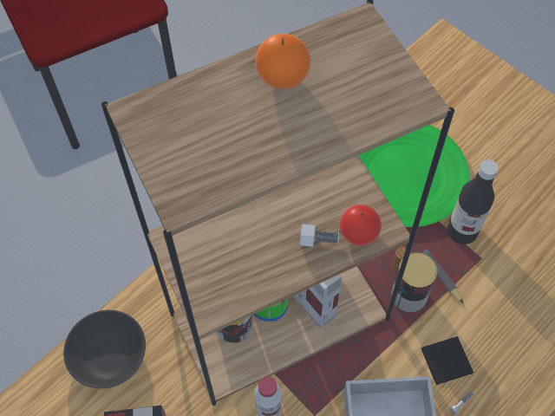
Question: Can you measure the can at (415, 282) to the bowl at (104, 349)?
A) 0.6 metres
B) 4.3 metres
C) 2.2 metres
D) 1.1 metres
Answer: A

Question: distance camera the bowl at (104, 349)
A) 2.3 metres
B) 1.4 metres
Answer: B

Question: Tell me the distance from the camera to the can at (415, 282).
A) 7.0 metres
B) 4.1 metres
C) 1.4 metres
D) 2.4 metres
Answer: C

